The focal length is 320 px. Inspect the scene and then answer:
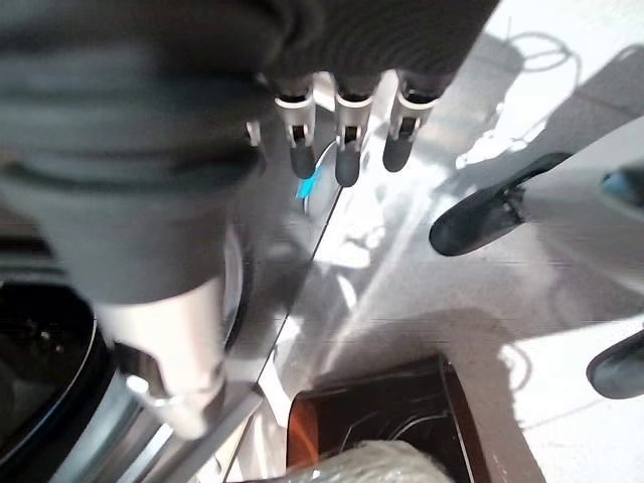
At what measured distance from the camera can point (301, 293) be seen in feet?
1.936

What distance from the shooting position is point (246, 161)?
6.3 centimetres

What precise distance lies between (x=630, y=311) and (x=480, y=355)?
0.216m

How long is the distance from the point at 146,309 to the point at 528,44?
0.587 metres

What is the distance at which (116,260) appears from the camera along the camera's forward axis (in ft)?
0.207

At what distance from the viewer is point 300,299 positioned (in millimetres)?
593

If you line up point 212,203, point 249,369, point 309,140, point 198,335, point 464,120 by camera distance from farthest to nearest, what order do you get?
point 249,369 → point 464,120 → point 309,140 → point 198,335 → point 212,203

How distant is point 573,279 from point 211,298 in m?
0.578

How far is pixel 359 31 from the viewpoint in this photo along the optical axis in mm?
58

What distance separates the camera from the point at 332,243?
559 millimetres

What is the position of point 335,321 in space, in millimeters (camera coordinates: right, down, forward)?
(53, 119, 585)

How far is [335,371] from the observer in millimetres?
603

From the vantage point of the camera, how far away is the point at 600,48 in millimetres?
420

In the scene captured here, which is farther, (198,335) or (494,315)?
(494,315)

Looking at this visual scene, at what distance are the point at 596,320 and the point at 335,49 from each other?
61.1 cm

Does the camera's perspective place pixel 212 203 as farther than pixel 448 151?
No

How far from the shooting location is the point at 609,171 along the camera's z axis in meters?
0.210

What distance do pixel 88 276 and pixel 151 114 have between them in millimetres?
37

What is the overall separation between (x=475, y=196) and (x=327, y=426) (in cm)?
42.1

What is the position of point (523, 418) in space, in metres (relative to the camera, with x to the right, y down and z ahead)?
(0.352, 0.262, 0.516)

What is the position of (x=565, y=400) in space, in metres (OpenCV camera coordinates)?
(0.407, 0.227, 0.500)

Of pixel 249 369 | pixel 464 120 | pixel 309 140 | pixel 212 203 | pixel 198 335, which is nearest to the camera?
pixel 212 203
